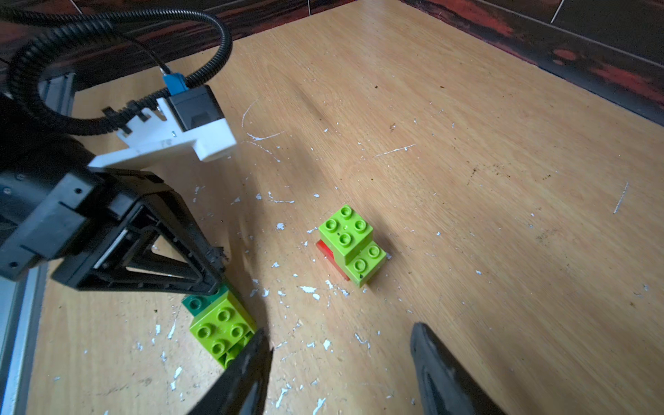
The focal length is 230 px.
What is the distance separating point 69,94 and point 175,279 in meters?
0.561

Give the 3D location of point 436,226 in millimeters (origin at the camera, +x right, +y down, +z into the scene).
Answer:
(103, 21, 241)

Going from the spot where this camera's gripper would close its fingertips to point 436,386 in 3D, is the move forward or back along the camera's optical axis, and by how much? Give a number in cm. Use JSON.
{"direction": "back", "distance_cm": 1.9}

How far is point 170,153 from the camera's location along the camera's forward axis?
166 millimetres

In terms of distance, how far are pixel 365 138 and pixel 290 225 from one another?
6.06 inches

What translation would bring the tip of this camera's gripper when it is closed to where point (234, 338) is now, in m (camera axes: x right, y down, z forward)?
(-0.077, 0.042, 0.078)

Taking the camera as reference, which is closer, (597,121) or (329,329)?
(329,329)

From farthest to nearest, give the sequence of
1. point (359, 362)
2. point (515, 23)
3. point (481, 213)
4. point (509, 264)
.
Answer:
1. point (515, 23)
2. point (481, 213)
3. point (509, 264)
4. point (359, 362)

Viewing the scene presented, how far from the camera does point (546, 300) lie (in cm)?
19.7

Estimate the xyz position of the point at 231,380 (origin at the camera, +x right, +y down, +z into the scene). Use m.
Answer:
(-0.031, 0.048, 0.068)

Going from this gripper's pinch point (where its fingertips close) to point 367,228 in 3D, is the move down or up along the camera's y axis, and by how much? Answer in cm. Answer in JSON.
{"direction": "up", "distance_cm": 3.4}

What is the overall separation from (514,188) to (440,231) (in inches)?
4.14

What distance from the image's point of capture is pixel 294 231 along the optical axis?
25.0 centimetres

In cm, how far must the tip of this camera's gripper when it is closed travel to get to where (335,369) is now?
11.2

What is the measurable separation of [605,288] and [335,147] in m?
0.295

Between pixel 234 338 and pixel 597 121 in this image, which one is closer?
pixel 234 338

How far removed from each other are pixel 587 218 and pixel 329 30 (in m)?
0.541

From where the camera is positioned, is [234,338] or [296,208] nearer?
[234,338]

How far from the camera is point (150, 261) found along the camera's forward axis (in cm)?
16.5

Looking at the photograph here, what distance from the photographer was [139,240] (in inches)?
5.99

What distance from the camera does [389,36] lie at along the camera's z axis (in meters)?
0.475

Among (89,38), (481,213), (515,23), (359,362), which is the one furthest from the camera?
(515,23)

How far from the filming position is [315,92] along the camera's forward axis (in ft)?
1.273

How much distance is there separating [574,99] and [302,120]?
1.297ft

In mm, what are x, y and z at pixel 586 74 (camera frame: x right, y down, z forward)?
(385, -189, 357)

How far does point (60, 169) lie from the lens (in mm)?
130

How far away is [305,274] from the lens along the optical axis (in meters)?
0.224
